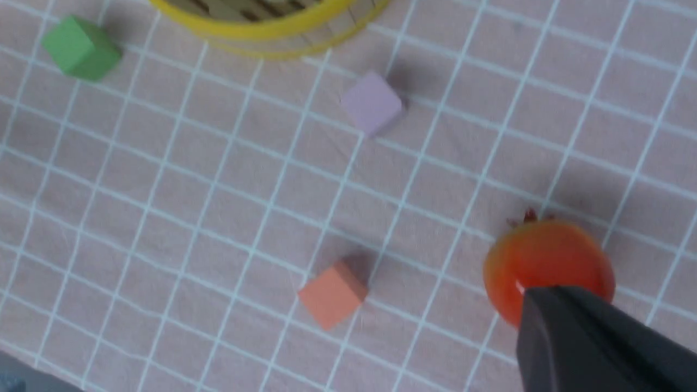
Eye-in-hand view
What's the depth to the point at [78, 210]?
Answer:
42.5 centimetres
depth from camera for the point at [90, 280]
Answer:
42.3 centimetres
How far does the camera sit from the point at [432, 312]?
Answer:
37.5 centimetres
Depth of the point at [22, 26] from the viewer?
Answer:
41.8 centimetres
camera to the point at [40, 247] distance pls
Answer:
43.1 centimetres
Not the pixel distance, the real one: how far is the point at [22, 26] from the point at [391, 192]?
Answer:
34.3 centimetres
If I'm looking through this camera, how far away is the point at [268, 253]?
Answer:
39.6 centimetres
